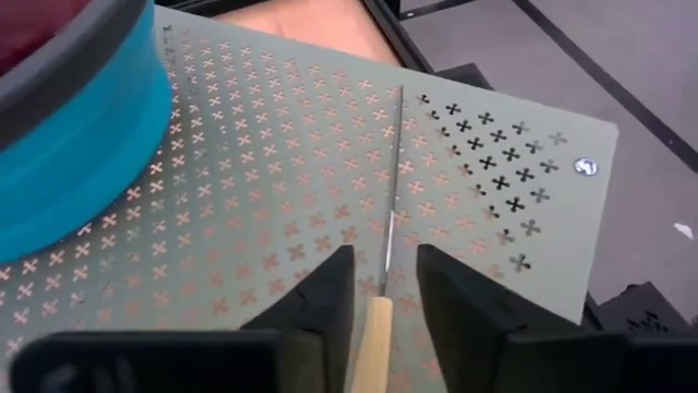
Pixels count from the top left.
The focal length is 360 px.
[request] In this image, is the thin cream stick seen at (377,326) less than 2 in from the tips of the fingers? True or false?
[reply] True
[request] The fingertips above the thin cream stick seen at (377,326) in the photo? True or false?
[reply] True
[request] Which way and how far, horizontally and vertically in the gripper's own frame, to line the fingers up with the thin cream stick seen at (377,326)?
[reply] Left 0.1 cm / down 3.1 cm
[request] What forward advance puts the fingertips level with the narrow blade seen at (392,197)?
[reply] Roughly 5.0 cm
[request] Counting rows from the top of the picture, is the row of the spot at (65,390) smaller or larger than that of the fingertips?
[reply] Larger
